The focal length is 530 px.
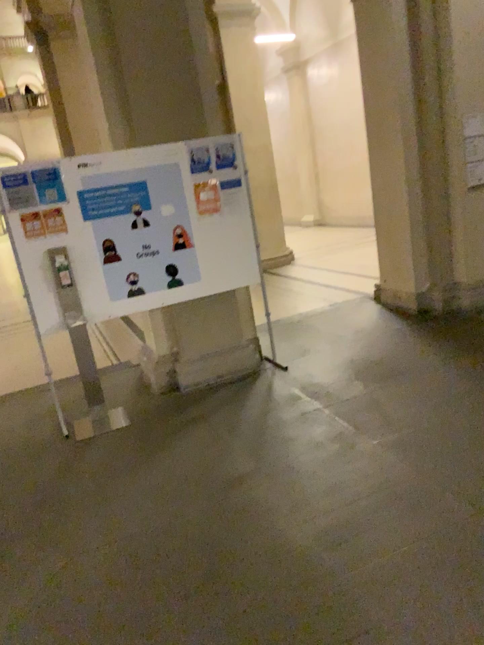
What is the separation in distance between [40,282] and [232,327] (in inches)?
62.3

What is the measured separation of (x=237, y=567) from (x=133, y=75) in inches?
132

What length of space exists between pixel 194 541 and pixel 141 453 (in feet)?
3.43

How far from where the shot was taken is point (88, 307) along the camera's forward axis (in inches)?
156

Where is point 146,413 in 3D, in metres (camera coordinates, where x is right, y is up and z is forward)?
(-0.73, -0.75, 4.11)

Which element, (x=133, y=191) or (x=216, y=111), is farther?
(x=216, y=111)

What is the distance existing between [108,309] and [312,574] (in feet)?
8.27

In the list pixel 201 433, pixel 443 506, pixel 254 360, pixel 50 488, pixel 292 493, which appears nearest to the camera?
pixel 443 506

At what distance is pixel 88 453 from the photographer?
3.56 m

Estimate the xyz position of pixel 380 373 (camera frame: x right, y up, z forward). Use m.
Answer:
(1.07, -0.44, 4.07)

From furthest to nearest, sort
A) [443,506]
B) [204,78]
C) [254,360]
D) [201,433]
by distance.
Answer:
1. [254,360]
2. [204,78]
3. [201,433]
4. [443,506]

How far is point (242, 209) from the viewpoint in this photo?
14.3 ft

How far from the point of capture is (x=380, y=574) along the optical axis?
211 centimetres

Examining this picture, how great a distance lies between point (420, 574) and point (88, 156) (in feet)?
10.9

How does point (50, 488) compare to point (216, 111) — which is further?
point (216, 111)

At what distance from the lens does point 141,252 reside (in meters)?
4.09

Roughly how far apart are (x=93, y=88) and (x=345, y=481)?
3381 millimetres

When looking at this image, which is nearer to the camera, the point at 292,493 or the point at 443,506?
the point at 443,506

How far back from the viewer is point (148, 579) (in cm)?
231

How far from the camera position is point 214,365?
4512mm

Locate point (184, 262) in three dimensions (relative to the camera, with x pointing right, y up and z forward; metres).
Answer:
(-0.45, 0.42, 4.24)

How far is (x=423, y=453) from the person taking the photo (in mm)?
2896

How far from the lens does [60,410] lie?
4367 mm
